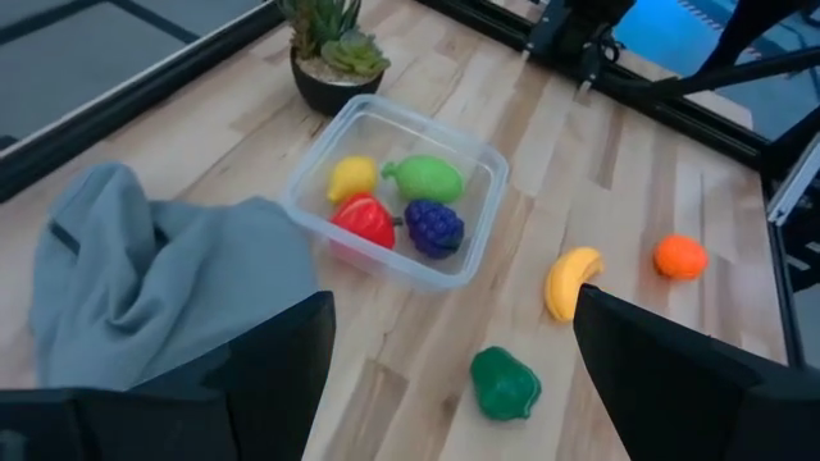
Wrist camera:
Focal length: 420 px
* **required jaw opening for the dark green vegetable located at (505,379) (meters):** 0.047
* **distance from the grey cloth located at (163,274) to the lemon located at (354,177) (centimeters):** 18.0
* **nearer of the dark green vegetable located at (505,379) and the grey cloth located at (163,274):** grey cloth
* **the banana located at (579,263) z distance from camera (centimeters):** 41.2
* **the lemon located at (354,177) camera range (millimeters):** 387
